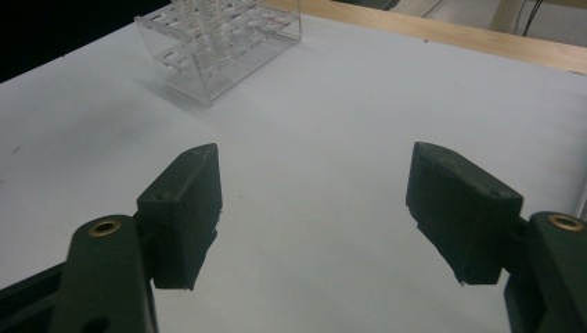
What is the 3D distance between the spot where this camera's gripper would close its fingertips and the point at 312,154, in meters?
0.136

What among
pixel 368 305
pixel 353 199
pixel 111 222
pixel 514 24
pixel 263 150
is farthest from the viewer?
pixel 514 24

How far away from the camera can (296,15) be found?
0.351 m

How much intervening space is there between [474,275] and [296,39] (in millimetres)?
352

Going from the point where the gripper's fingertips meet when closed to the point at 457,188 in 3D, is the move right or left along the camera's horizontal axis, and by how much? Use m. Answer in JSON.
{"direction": "right", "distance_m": 0.033}

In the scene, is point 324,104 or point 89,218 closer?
point 89,218

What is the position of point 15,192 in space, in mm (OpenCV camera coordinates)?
(-231, 22, 249)

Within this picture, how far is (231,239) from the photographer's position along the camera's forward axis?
0.203 metres

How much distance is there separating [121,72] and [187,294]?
302 millimetres

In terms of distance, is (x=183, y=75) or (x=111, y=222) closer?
(x=111, y=222)

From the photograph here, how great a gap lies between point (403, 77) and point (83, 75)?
14.76 inches

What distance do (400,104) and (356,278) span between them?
17.0 centimetres

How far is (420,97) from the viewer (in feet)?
0.927

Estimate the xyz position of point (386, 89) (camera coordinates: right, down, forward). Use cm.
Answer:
(9.2, -7.5, 29.4)

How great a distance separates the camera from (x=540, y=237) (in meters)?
0.061

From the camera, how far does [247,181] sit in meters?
0.235

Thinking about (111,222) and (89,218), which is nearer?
(111,222)

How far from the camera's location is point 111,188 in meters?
0.243

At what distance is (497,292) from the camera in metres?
0.166

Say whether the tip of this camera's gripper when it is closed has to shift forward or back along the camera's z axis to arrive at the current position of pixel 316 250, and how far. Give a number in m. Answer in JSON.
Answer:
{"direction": "forward", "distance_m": 0.080}

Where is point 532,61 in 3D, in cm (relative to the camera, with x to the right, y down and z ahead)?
(27.0, -11.8, 33.7)

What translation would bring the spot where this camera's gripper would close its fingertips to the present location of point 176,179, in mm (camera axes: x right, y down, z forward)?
(-39, -3, -35)

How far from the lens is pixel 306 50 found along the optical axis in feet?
1.172

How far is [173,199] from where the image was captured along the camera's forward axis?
69mm

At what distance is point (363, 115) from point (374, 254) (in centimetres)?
13.2

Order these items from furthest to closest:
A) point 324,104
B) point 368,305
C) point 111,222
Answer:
point 324,104 → point 368,305 → point 111,222

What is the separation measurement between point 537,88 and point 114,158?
0.390m
